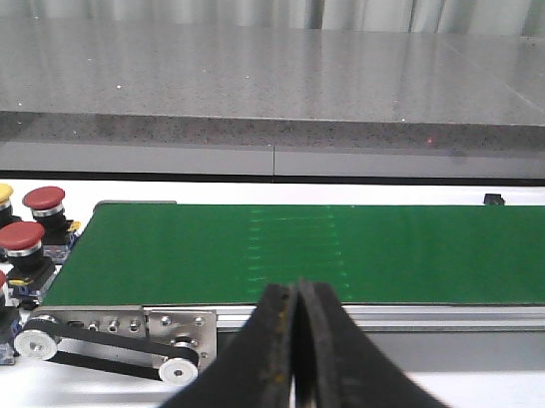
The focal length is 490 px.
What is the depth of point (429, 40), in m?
1.136
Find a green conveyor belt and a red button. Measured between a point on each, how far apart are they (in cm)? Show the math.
Green conveyor belt: pixel (139, 252), depth ≈ 41.4 cm
Red button: pixel (43, 198), depth ≈ 47.7 cm
Difference across the image ≈ 12.1 cm
Depth difference = 47.7 - 41.4 = 6.3 cm
Straight-line distance = sqrt(difference across the image^2 + depth difference^2) = sqrt(12.1^2 + 6.3^2) = 13.6 cm
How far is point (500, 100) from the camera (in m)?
0.735
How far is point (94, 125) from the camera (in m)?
0.628
